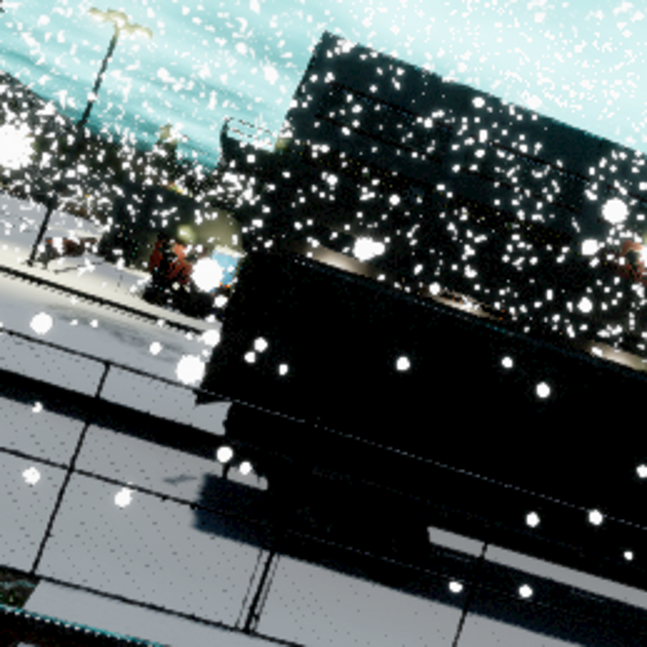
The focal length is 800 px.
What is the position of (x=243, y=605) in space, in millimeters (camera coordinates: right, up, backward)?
(-735, -2604, -8207)

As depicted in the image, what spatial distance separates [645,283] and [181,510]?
36686 millimetres

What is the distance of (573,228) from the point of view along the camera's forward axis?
41977 millimetres

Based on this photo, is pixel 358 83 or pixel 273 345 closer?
pixel 273 345

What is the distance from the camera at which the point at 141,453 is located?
14.1m

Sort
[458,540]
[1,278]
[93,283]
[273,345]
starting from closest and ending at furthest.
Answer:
[273,345]
[458,540]
[1,278]
[93,283]

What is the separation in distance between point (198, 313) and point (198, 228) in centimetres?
1615

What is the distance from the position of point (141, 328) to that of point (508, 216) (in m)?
22.5

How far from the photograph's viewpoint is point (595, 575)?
1632 centimetres

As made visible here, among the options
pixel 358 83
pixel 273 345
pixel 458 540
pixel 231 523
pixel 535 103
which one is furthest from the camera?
pixel 358 83

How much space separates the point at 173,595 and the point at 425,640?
3.56m

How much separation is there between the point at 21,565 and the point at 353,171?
1338 inches

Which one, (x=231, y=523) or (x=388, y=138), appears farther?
(x=388, y=138)

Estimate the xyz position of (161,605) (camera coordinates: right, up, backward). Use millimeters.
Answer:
(-1549, -2646, -8379)

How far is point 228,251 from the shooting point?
151ft

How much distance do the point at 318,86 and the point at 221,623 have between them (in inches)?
1362

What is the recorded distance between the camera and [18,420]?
13629mm

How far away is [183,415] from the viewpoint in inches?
614

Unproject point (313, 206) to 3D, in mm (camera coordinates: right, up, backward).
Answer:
(-413, 6237, -40260)

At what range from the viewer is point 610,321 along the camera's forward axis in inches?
1685

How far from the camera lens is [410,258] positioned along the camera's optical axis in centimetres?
3979

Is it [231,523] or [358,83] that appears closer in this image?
[231,523]

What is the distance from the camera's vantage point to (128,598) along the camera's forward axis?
27.2 ft
